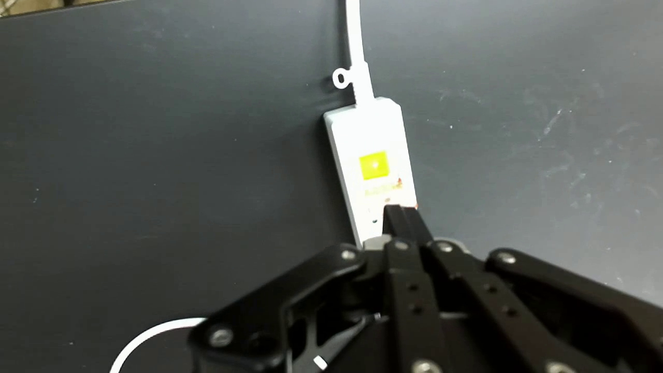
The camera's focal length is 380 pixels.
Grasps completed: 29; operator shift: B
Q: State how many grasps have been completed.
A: 29 grasps
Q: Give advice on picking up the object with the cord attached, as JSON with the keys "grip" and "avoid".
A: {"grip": "hold the rigid body by its two long sides", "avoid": "pulling or lifting it by the cord"}
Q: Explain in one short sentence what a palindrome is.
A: A palindrome is a word or phrase that reads the same forwards and backwards.
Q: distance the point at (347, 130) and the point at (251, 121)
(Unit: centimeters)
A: My estimate is 7.5 cm.
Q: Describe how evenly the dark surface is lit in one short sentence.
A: The lighting is uneven, with the right side of the surface looking brighter and greyer than the left.
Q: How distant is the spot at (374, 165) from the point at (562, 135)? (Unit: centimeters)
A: Straight line: 18.7 cm.
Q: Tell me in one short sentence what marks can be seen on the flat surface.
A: It has small pale specks and faint scuffs, most noticeable towards the right.
